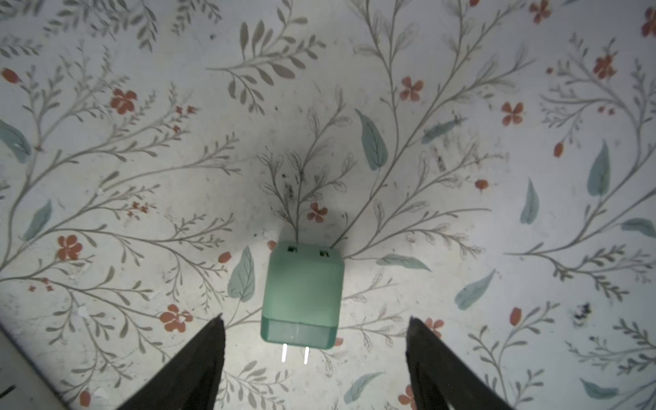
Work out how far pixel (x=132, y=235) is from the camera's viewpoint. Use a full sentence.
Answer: The camera is separated from pixel (x=132, y=235) by 14.0 centimetres.
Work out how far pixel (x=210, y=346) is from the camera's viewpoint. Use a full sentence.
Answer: The camera is separated from pixel (x=210, y=346) by 7.6 centimetres.
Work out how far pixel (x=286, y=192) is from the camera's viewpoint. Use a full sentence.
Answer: The camera is separated from pixel (x=286, y=192) by 13.9 centimetres.
